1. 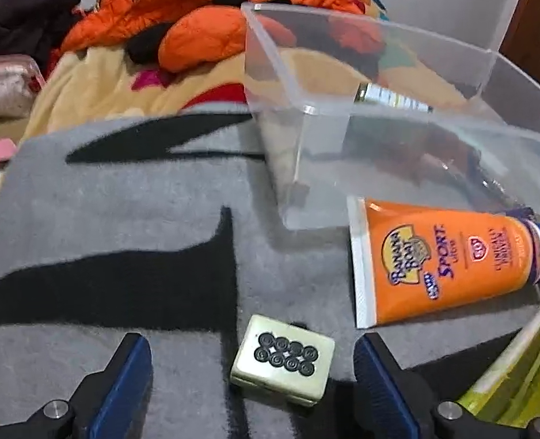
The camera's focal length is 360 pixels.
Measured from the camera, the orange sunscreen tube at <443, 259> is 15 cm away.
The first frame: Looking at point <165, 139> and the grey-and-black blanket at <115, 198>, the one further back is point <165, 139>.
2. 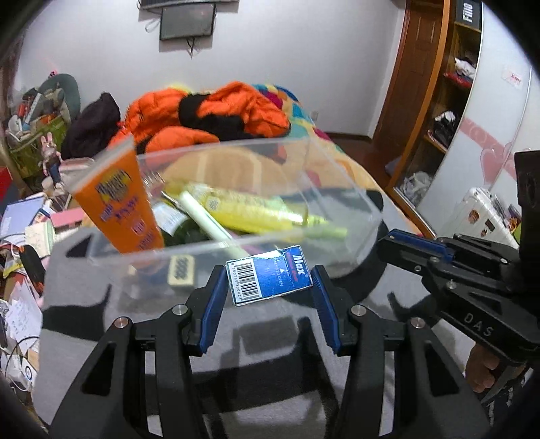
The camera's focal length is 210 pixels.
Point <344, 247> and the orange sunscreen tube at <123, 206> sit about 20 cm from each other.
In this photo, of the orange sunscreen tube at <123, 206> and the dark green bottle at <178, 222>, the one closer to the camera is the orange sunscreen tube.
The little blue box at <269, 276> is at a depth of 12 cm.
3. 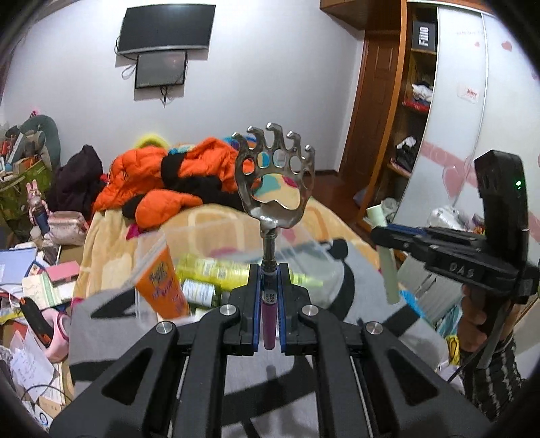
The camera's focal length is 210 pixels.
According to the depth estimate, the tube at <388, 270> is 18 cm from the camera.
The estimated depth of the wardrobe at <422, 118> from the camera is 113 cm.
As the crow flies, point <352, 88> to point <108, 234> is 269 cm.
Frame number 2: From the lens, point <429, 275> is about 10 cm away.
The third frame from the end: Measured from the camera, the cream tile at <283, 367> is 12 cm away.
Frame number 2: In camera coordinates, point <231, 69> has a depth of 135 cm.
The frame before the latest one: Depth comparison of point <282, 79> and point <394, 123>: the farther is point <394, 123>.
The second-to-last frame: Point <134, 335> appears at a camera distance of 6 cm.
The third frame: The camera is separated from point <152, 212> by 51 cm.
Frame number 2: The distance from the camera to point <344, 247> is 20 cm.
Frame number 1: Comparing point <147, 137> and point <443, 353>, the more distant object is point <147, 137>.
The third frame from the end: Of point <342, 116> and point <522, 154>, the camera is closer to point <342, 116>.
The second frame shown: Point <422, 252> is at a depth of 11 cm.
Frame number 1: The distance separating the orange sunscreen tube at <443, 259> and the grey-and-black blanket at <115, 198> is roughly 17 cm.
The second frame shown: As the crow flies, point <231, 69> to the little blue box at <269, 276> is 178 cm.
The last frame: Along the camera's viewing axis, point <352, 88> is 202 cm out.
